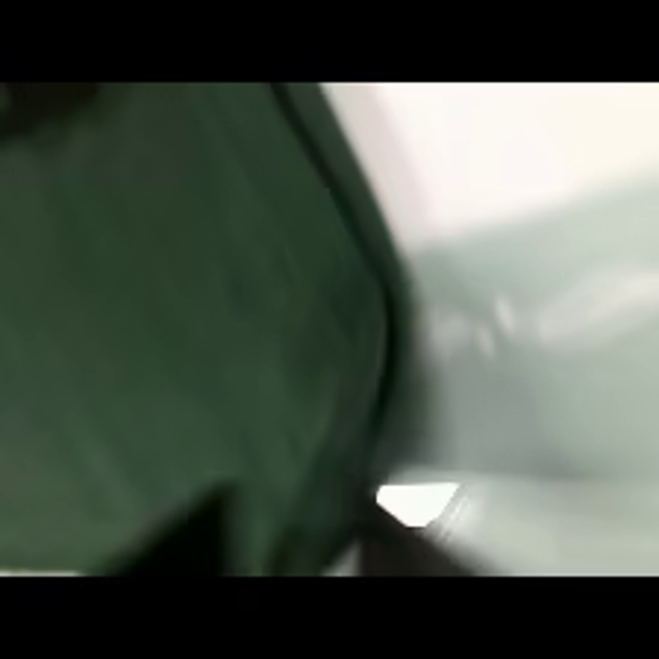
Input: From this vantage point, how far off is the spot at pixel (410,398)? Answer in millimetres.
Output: It's 168 mm away.
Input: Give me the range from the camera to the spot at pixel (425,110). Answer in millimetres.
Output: Roughly 129 mm.
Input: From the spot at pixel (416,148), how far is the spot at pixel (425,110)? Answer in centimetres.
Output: That's roughly 0.8 cm.
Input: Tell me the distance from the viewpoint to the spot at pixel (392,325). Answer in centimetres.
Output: Roughly 15.9 cm.
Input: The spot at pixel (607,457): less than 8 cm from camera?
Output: no
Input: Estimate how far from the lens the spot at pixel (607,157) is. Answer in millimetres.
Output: Its depth is about 117 mm.
